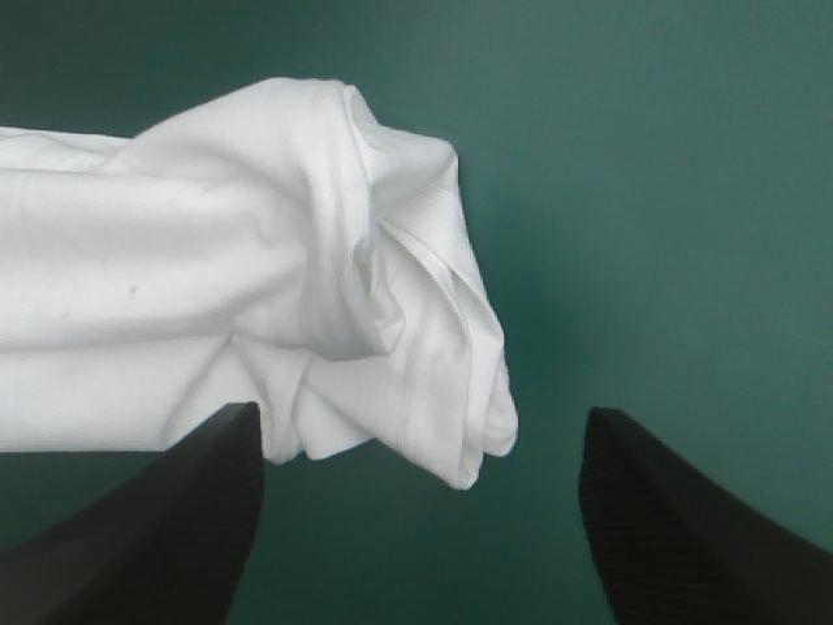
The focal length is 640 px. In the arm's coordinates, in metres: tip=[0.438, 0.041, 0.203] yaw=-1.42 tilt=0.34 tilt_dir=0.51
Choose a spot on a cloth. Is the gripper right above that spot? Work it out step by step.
Cloth: pixel (267, 250)
Where the gripper would land: (452, 368)
Error right in the image ≈ -0.057 m
Error up in the image ≈ 0.038 m
Image right, in the arm's axes = (cos(yaw), sin(yaw)) = (cos(-1.42), sin(-1.42)) = (0.150, -0.989)
Image up, in the arm's axes = (-sin(yaw), cos(yaw)) = (0.989, 0.150)
Move = error right × image right + error up × image up = -0.057 × (0.150, -0.989) + 0.038 × (0.989, 0.150) = (0.029, 0.062) m
Target = tip + move = (0.438, 0.041) + (0.029, 0.062) = (0.467, 0.103) m
Length of the move = √(0.029² + 0.062²) = 0.068 m
Lined up (within 0.02 m)? 0.068 ≥ 0.02, so no
